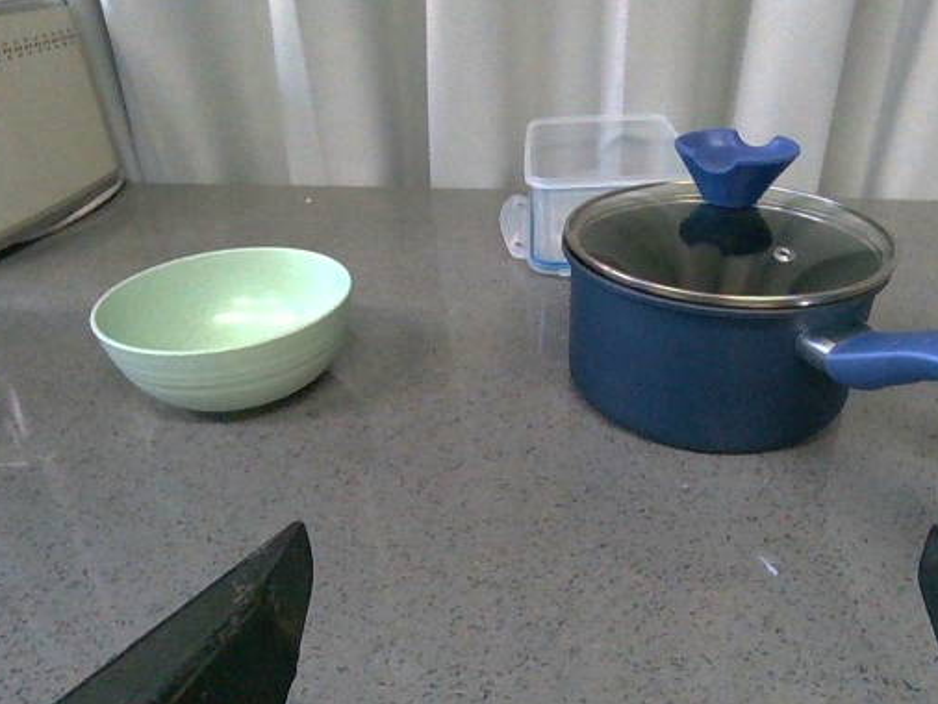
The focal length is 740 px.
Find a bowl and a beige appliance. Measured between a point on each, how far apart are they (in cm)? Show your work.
Bowl: pixel (230, 330), depth: about 46.4 cm
Beige appliance: pixel (32, 160), depth: about 63.2 cm
Offset in the image plane: about 29.2 cm
Depth offset = 63.2 - 46.4 = 16.8 cm
Straight-line distance = sqrt(offset in the image plane^2 + depth offset^2) = sqrt(29.2^2 + 16.8^2) = 33.7 cm
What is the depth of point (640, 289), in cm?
34.3
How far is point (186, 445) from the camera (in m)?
0.38
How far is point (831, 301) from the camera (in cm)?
33.0
